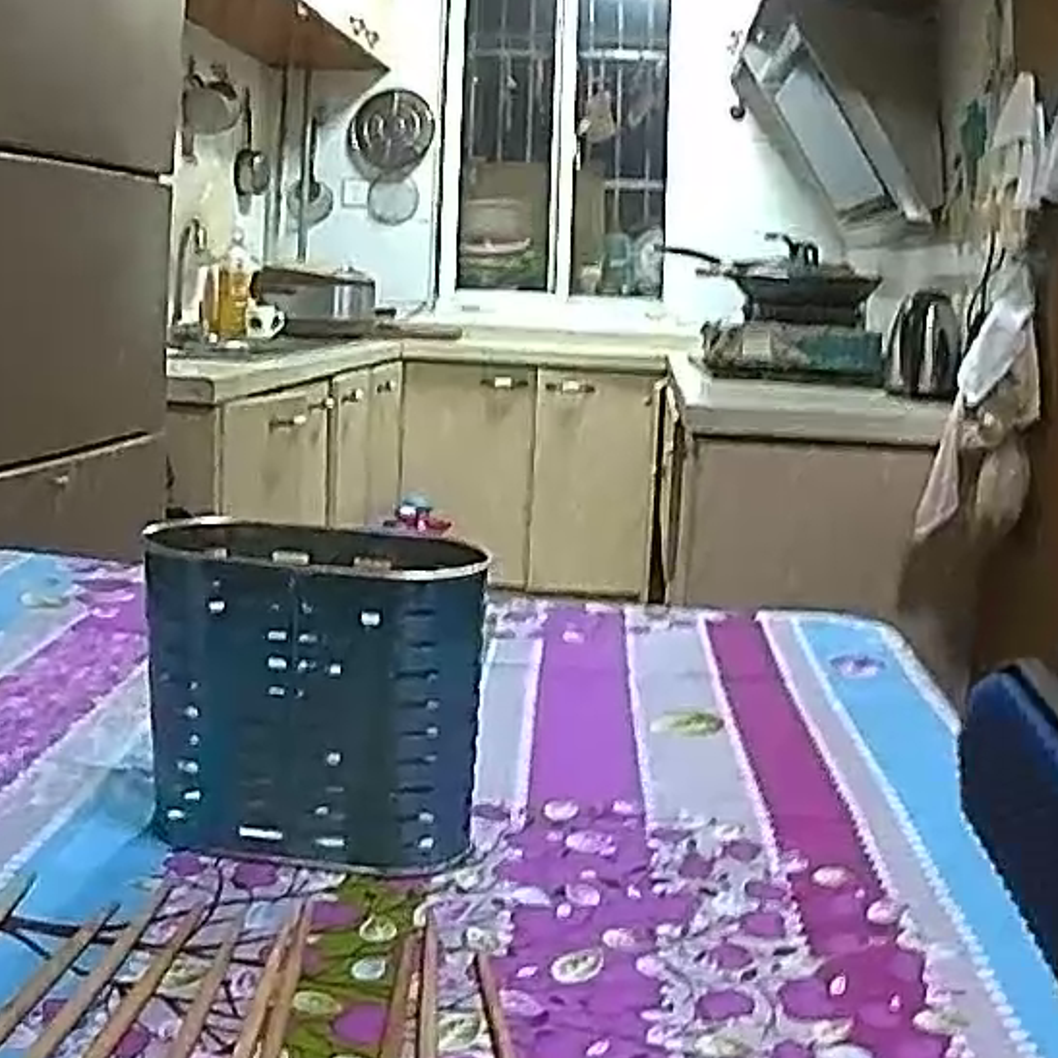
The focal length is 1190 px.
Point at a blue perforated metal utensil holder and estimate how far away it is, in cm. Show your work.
Pixel: (320, 664)
Edges: (152, 685), (476, 708)
Apparent span = √((476 − 152)² + (708 − 685)²) = 325 px
Actual span ≈ 14.1 cm
Depth = focal length × actual span / apparent span = 1190 × 14.1 / 325 = 51.6 cm
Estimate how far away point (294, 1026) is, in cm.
36.7
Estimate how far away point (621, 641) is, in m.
0.826
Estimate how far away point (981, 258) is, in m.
2.063
